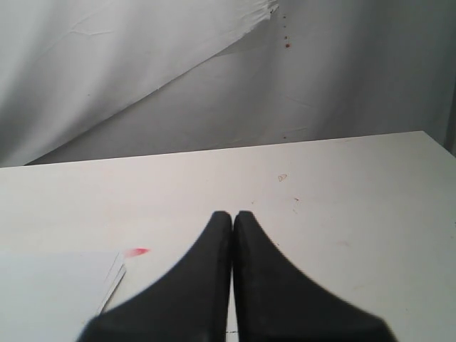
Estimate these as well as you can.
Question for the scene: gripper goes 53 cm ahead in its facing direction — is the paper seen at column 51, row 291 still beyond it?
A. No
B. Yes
A
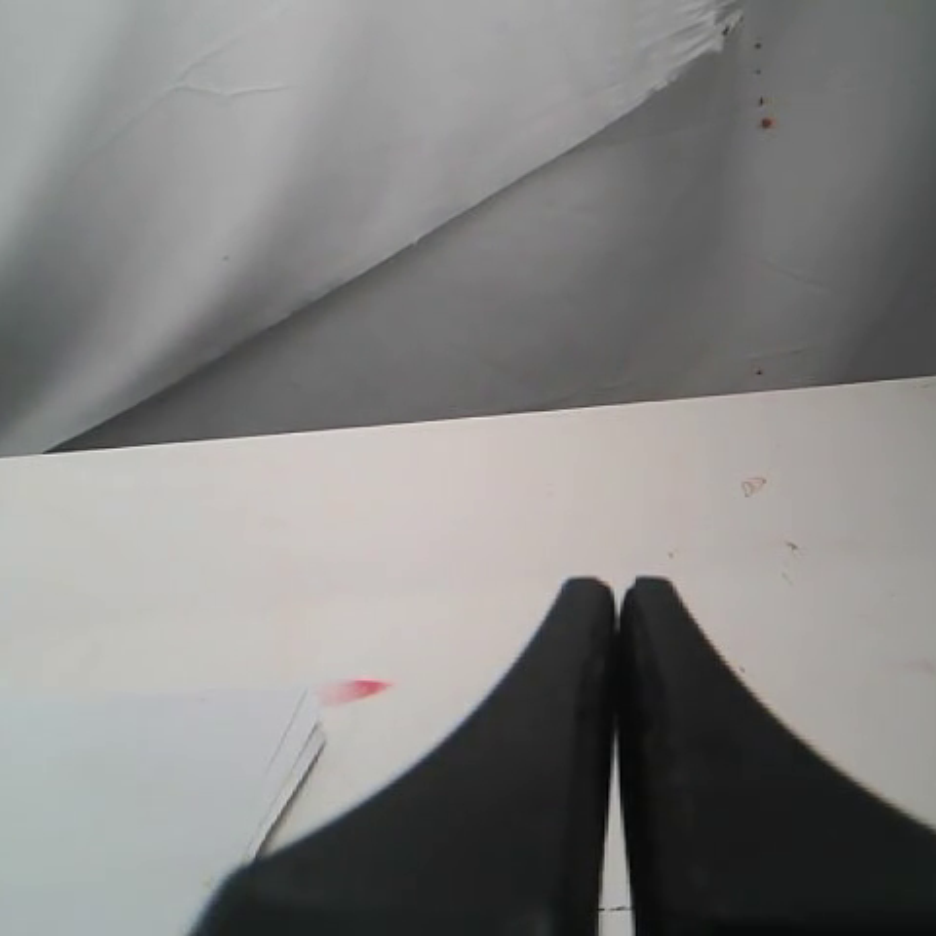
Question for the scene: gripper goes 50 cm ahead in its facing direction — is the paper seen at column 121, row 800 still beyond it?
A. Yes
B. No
B
